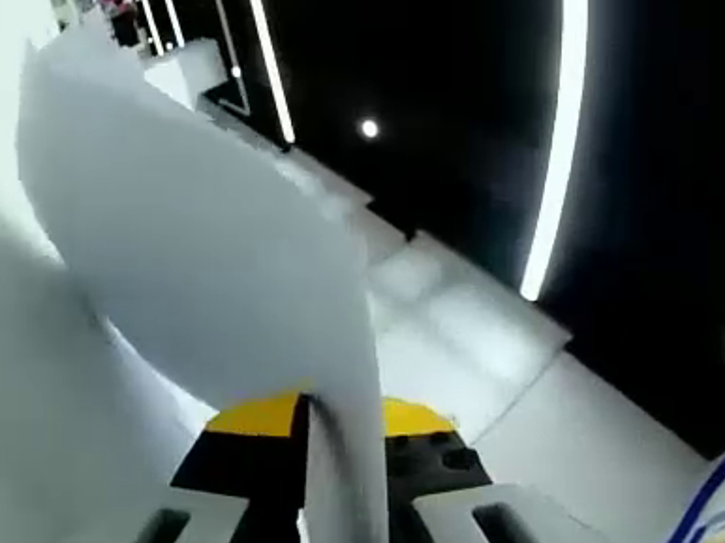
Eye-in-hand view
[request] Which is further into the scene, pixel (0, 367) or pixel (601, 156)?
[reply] pixel (601, 156)
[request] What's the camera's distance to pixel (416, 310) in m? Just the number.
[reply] 3.08
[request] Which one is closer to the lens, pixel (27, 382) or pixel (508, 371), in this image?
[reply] pixel (27, 382)
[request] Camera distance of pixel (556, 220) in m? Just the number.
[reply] 2.16
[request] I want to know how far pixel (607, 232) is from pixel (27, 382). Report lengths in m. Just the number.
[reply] 2.74
